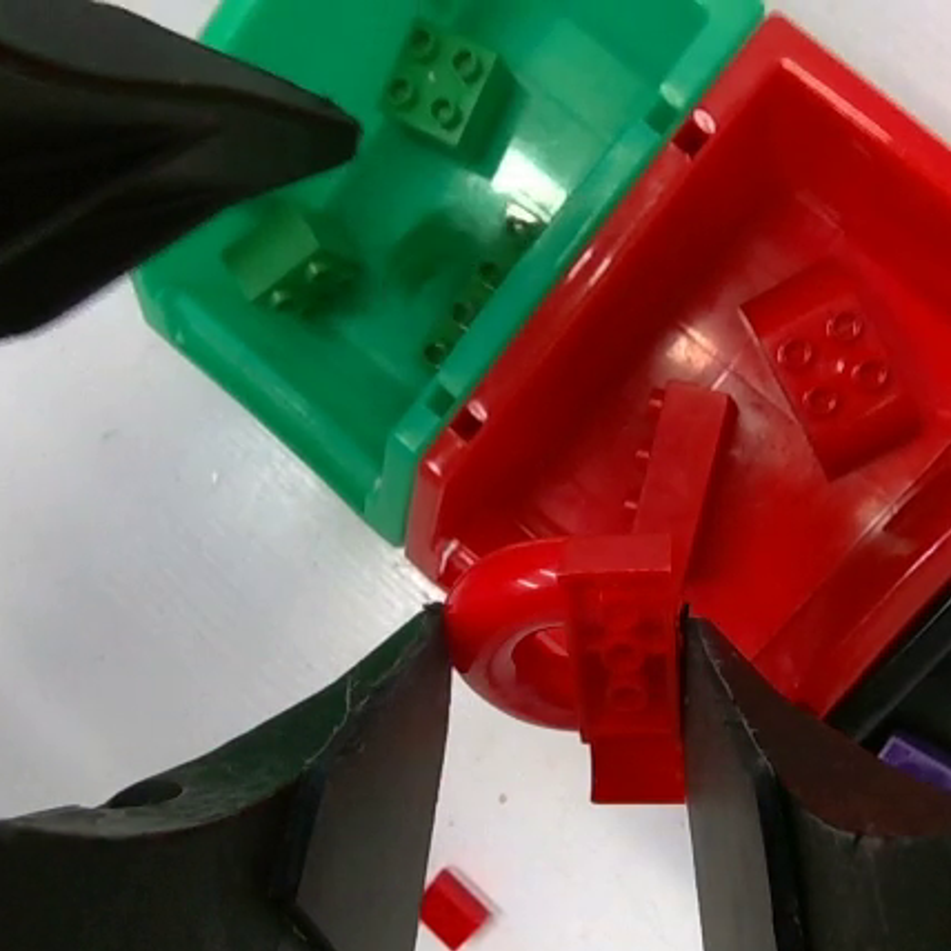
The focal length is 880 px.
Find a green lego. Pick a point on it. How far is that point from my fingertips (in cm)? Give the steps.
Where the fingertips would meet: pixel (564, 637), depth ≈ 14.9 cm
Green lego: pixel (447, 87), depth ≈ 27.9 cm
Ahead = object depth − fingertip depth = 27.9 − 14.9 = 13.0 cm
Right of the fingertips ≈ -4.2 cm
Down from the fingertips ≈ -16.0 cm
Distance = √(ahead² + right² + down²) = √(13.0² + (-4.2)² + (-16.0)²) = 21.0 cm
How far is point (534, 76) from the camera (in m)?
0.29
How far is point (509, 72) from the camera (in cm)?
29.1
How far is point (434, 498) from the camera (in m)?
0.24
